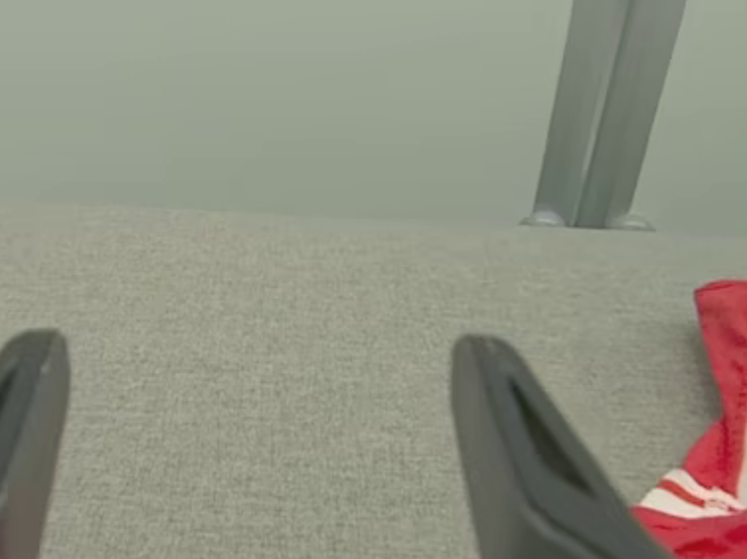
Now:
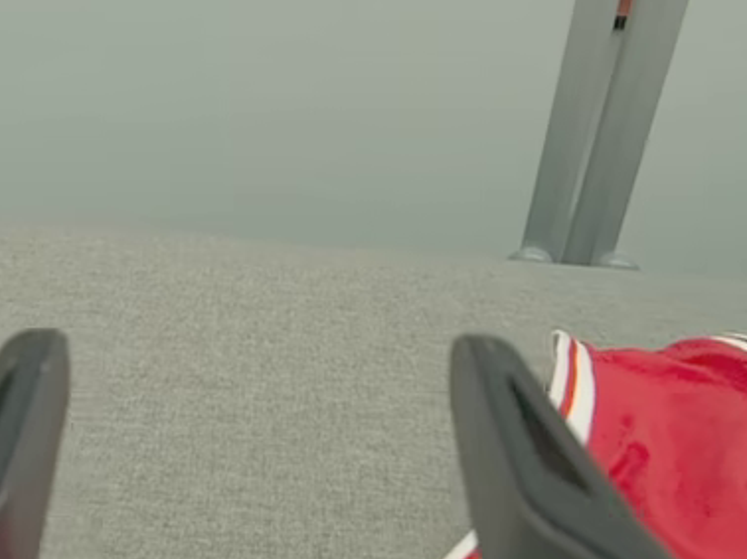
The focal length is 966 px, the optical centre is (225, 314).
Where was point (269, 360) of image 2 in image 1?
[276, 340]
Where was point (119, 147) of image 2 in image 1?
[117, 123]
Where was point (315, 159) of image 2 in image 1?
[318, 128]
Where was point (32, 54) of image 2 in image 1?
[24, 30]
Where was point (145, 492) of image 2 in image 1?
[148, 485]
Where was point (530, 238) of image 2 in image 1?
[542, 201]
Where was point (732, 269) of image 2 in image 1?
out of view
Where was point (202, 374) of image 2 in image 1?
[206, 357]
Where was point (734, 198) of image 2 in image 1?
out of view
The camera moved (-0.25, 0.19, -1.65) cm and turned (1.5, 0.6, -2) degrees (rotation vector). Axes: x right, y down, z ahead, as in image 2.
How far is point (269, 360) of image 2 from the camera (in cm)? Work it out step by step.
Same point in image 1: (276, 340)
Lens distortion: small
Corrected for the turn = (276, 340) rotated by (-1.5, -0.6, 2) degrees = (265, 367)
Parallax in y = 367 - 360 = 7 px, too small to triangulate
Depth by eye ~ 36.4 cm
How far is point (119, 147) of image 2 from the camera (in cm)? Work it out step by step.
Same point in image 1: (117, 123)
Lens distortion: small
Corrected for the turn = (117, 123) rotated by (-1.5, -0.6, 2) degrees = (114, 145)
Parallax in x = 114 - 119 = -5 px, too small to triangulate
Depth by eye ~ 75.7 cm
